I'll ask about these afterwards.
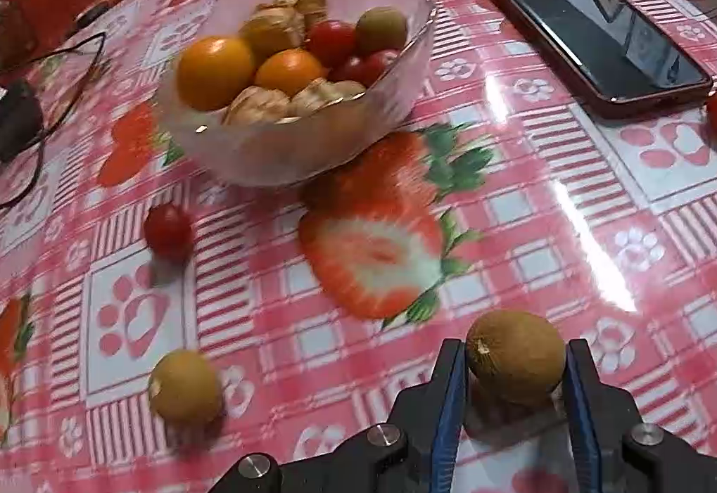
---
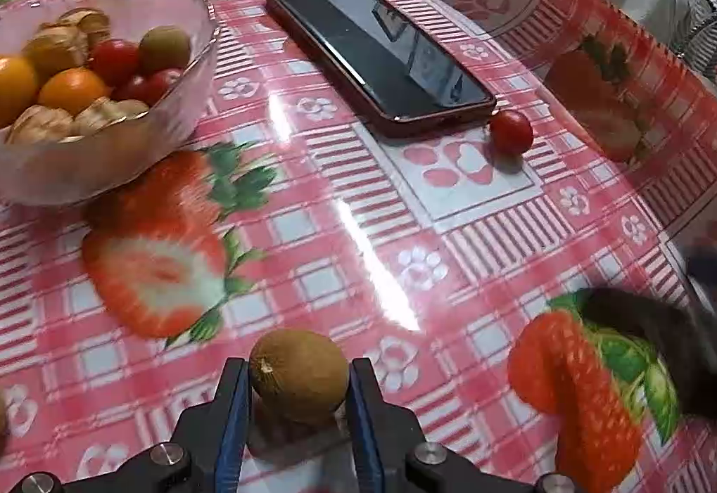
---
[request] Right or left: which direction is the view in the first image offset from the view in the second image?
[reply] left
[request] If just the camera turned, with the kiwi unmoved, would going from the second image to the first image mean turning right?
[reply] no
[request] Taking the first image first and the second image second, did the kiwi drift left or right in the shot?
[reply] left
